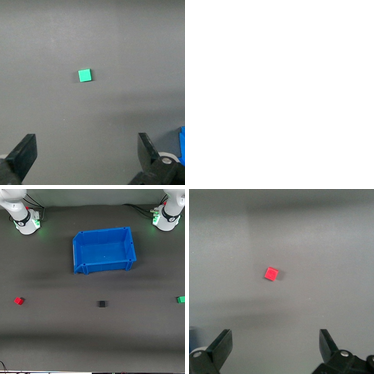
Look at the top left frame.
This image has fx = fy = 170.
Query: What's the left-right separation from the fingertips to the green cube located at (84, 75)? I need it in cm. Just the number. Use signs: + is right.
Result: -3.3
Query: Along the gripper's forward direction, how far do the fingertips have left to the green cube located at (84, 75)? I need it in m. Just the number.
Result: 0.385
